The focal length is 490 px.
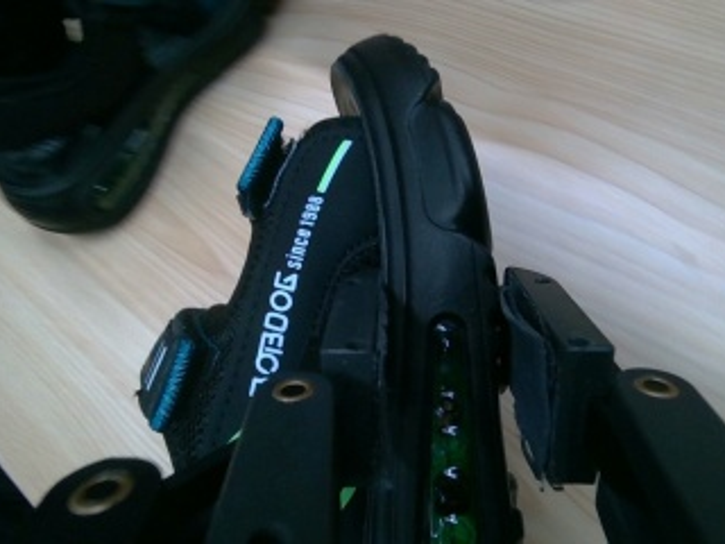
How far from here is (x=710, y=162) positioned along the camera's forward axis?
0.566 feet

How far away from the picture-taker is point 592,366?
0.219ft

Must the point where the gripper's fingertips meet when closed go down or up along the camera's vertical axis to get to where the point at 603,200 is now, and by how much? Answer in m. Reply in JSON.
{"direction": "up", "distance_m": 0.034}

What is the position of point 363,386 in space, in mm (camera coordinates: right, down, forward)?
(0, 17, 73)

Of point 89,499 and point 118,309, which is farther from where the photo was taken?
point 118,309

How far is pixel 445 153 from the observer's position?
0.09 m

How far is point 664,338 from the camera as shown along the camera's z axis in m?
0.16

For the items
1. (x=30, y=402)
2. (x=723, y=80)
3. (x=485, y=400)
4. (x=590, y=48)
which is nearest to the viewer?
(x=485, y=400)

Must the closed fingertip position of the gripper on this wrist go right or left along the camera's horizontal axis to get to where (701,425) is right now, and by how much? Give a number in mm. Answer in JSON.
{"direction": "right", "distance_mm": 24}

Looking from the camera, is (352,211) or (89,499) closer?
(89,499)

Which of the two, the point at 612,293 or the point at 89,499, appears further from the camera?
the point at 612,293

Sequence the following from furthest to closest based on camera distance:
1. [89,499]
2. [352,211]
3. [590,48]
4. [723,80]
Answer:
[590,48] > [723,80] > [352,211] > [89,499]

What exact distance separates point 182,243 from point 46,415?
0.09 metres

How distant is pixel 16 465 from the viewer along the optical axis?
0.723ft

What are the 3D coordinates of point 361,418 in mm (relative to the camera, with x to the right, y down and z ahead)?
(0, 22, 74)

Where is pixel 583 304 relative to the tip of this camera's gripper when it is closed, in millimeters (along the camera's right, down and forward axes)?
(61, 5, 59)

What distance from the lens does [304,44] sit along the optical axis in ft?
0.83

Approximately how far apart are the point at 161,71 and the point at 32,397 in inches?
6.19

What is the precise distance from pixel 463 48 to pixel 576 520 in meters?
0.20

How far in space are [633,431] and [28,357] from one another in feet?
0.85

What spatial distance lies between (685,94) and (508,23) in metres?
0.08

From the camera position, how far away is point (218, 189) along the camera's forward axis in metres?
0.24

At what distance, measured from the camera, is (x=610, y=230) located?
176mm

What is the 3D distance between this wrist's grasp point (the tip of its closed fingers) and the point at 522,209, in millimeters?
95

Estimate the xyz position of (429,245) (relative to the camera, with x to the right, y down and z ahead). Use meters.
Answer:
(0.012, -0.005, 0.088)

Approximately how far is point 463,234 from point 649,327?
11.1 centimetres

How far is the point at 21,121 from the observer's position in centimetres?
20.4
